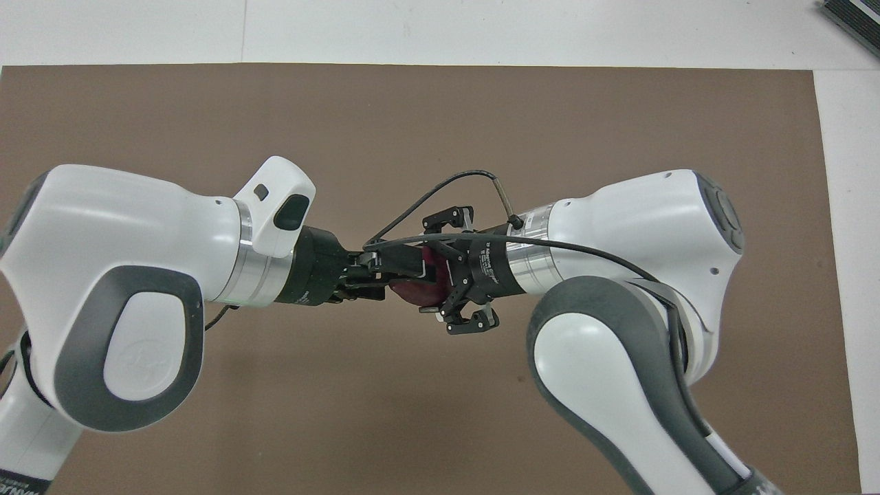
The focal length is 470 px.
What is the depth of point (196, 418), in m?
0.820
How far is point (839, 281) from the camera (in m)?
0.883
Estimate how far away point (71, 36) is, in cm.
94.1
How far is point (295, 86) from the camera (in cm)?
92.5
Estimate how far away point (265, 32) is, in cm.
93.7
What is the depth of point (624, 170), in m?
0.901
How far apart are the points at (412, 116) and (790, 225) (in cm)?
74.8
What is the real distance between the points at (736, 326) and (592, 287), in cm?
71.2
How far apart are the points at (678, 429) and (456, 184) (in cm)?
67.2
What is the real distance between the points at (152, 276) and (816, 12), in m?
1.263
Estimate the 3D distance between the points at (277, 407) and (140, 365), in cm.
57.8
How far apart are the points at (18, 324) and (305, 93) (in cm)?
66.9
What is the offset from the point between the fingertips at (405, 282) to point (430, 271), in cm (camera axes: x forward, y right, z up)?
-4.1, 3.0, 1.5
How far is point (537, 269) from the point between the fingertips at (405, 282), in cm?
18.3
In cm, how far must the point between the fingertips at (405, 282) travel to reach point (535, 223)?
19.0
